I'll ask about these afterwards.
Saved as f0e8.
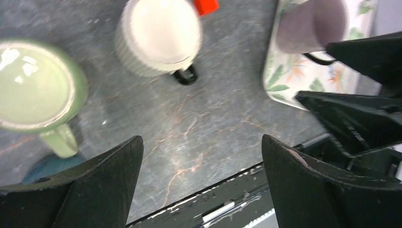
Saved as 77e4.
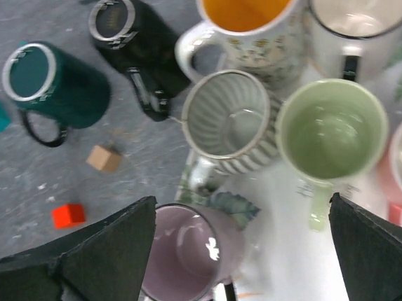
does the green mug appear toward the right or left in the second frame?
right
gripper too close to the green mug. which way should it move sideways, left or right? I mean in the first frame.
right
